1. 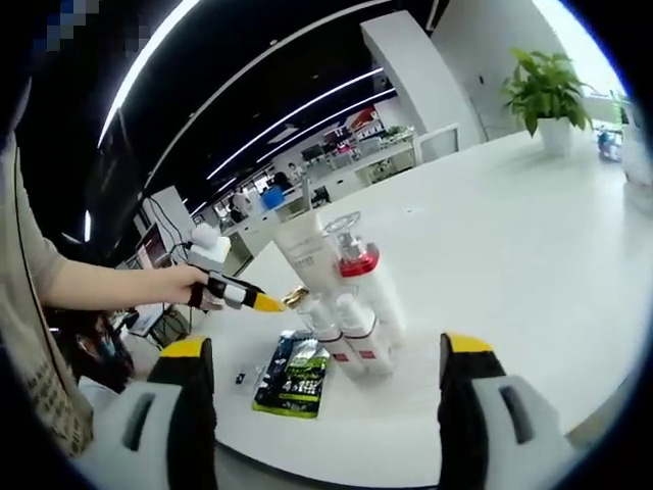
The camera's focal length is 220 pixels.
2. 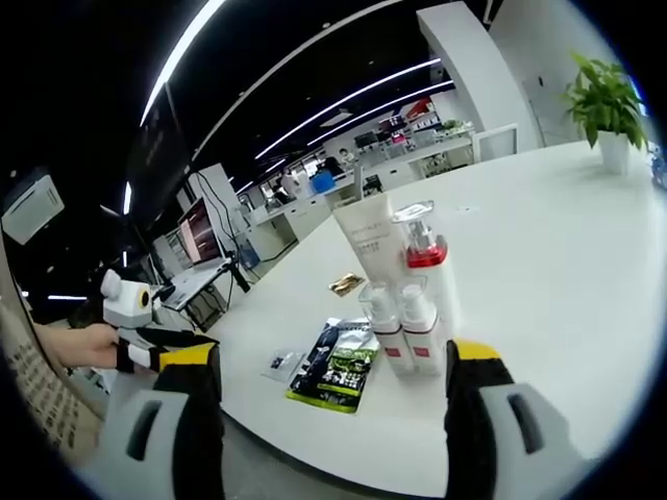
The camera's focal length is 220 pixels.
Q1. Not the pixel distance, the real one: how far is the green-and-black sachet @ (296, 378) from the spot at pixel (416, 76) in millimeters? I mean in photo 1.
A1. 2911

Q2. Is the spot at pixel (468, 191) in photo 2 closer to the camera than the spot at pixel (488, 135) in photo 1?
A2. Yes

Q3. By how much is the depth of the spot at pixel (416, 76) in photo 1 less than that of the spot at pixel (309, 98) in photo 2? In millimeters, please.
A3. 1721

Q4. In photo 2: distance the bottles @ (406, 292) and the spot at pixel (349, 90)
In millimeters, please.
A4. 4864

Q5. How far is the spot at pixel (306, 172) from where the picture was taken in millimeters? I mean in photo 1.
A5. 5052

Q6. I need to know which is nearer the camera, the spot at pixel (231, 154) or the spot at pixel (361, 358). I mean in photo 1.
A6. spot at pixel (361, 358)

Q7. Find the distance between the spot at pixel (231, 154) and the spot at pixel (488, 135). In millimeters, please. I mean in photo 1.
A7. 5304

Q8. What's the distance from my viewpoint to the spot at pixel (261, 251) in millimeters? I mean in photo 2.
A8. 3859

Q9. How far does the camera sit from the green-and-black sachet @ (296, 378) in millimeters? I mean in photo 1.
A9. 252

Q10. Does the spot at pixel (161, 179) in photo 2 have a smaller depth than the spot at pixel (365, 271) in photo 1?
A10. No

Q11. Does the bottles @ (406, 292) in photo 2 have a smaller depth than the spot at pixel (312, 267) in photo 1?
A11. Yes

